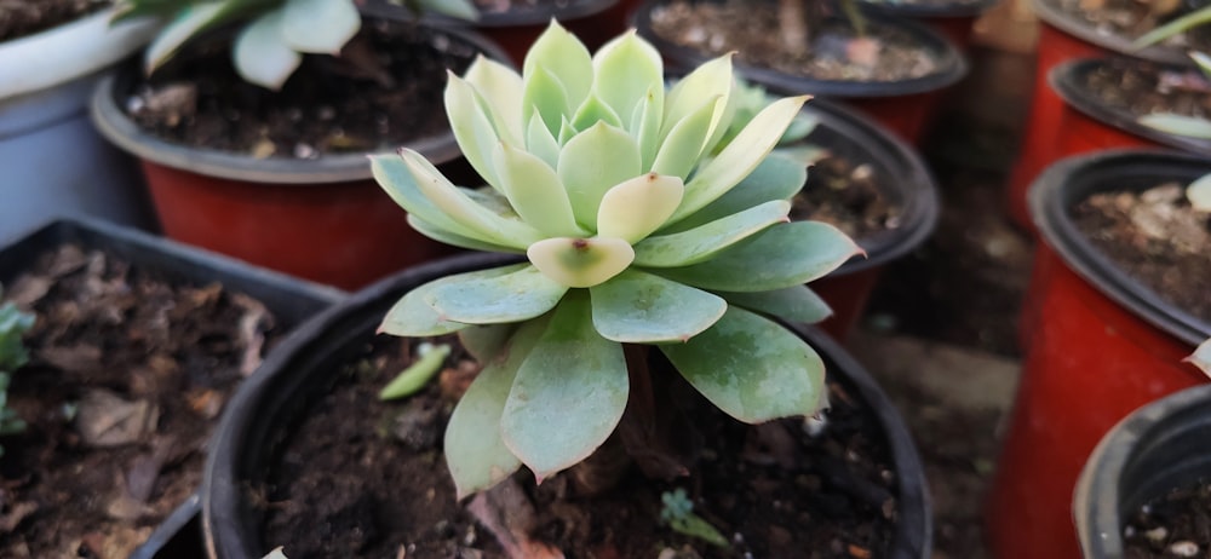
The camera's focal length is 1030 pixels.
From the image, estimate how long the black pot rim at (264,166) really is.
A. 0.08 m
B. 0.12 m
B
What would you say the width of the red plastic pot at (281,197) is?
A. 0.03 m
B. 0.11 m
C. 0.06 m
B
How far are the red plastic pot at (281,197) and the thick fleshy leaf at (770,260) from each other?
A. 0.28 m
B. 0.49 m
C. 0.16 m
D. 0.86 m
C
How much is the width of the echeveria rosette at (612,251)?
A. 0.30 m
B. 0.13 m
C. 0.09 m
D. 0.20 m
C
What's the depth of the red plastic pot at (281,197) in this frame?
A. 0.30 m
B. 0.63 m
A
